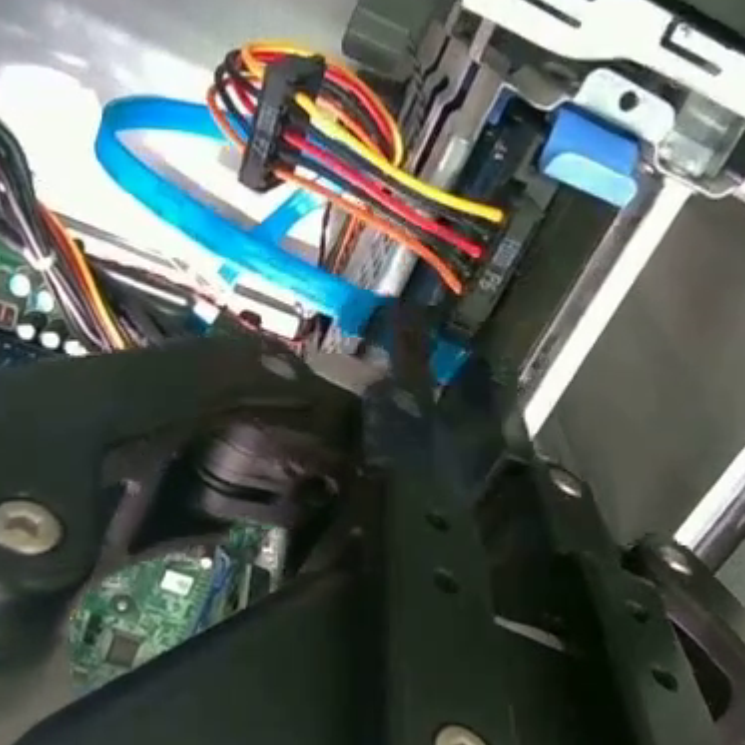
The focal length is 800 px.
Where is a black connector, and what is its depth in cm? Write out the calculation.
Position in the image: (294, 76)
Edges: (256, 190), (301, 56)
Apparent size = √((301 − 256)² + (190 − 56)²) = 141 px
Physical size ≈ 2.5 cm
Distance = focal length × physical size ÷ apparent size = 800 × 2.5 ÷ 141 = 14.2 cm
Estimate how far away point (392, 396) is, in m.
0.118
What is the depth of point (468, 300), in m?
0.148
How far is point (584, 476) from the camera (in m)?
0.263
